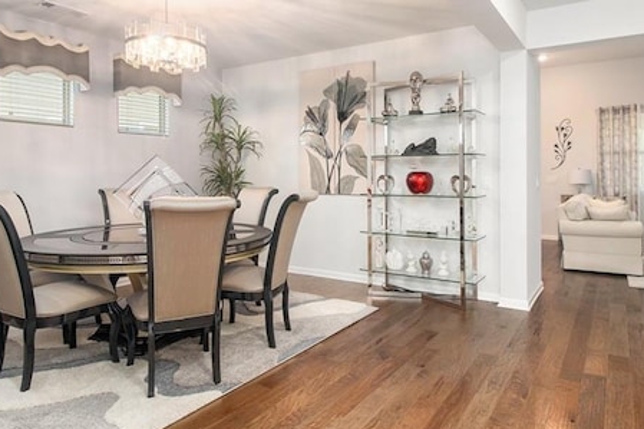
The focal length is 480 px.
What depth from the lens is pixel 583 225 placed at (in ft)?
18.6

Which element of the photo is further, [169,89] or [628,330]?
[169,89]

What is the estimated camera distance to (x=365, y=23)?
4377mm

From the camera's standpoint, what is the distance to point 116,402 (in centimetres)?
254

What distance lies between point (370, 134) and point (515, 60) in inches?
62.8

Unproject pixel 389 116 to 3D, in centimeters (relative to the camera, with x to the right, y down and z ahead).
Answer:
(69, -100, 482)

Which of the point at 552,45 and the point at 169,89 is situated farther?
the point at 169,89

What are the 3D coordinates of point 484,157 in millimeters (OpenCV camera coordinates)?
(1554, -555, 4560)

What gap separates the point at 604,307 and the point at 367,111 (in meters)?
2.89

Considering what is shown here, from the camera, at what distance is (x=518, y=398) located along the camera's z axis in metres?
2.60

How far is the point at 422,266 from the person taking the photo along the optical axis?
4.75 metres

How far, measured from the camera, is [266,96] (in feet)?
19.3

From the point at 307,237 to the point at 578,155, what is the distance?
5.17 m

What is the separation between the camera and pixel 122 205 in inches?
163

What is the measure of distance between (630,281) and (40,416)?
5.45 meters

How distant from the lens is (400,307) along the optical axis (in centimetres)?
430

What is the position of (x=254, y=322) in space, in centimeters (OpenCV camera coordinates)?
(-53, 85, 384)

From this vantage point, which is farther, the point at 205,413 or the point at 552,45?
the point at 552,45

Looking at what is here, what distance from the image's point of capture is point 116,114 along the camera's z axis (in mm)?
5024

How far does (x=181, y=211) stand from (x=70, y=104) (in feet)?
9.84

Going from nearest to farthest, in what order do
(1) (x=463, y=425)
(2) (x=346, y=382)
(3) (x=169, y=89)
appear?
(1) (x=463, y=425)
(2) (x=346, y=382)
(3) (x=169, y=89)

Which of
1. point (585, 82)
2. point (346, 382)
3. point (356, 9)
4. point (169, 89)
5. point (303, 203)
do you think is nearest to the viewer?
point (346, 382)

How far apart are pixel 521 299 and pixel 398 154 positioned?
180 cm
